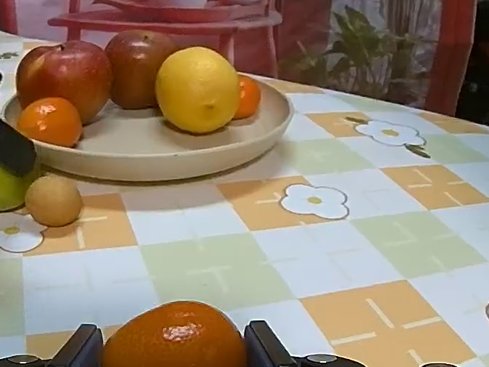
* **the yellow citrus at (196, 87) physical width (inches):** 2
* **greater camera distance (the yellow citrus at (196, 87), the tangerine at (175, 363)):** yellow citrus
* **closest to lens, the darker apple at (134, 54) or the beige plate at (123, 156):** beige plate
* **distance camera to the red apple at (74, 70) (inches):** 13
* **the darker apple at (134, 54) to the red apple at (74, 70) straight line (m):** 0.06
